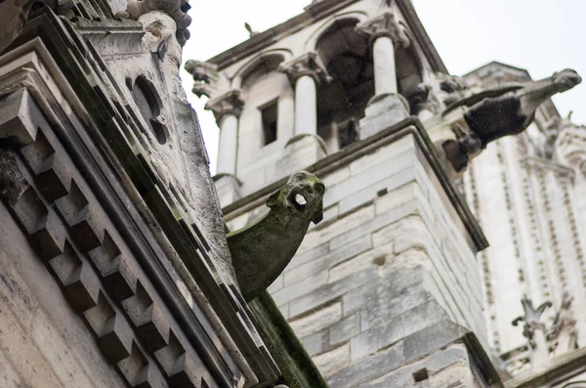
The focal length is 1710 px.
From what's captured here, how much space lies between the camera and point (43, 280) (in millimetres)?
5910

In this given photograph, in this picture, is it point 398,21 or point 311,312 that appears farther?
point 398,21

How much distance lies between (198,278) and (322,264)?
311 inches

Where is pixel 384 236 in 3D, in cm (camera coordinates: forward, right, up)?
(1440, 77, -35)

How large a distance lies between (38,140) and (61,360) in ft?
2.61

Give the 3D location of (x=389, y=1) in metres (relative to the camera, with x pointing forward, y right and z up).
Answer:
(19.98, 1.12, 2.25)

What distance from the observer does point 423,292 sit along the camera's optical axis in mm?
13211

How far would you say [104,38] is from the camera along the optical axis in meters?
7.56

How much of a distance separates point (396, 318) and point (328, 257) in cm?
171

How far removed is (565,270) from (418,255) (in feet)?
85.2

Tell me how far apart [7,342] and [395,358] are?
7.27 metres

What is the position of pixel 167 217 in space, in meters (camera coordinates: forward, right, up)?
(6.68, -0.49, -0.09)

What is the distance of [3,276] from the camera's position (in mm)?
5684

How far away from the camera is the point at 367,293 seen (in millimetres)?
13656

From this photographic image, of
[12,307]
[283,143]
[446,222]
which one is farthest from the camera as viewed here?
[283,143]

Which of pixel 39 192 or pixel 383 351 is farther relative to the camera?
pixel 383 351

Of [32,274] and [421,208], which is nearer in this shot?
[32,274]

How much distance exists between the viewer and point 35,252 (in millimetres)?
5945

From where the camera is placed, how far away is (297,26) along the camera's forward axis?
2056 cm

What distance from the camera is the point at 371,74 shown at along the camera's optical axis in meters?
20.5

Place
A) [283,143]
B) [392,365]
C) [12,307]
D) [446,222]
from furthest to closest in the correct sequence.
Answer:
[283,143] → [446,222] → [392,365] → [12,307]

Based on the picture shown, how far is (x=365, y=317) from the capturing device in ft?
43.9

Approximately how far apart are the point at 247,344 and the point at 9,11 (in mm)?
1698
